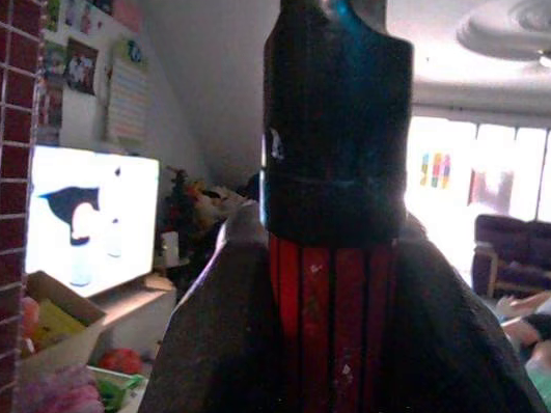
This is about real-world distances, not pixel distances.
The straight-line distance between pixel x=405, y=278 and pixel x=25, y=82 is 61.0 cm.
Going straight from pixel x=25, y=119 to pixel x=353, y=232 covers 60.7 cm.
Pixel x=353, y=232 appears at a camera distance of 5.8 cm.
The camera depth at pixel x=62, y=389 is 86.4 cm.
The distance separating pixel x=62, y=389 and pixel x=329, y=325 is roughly 97.4 cm.
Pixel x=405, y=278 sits 6.5 cm from the camera.
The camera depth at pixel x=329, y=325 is 6.3 cm.
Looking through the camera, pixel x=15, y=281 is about 58.1 cm away.
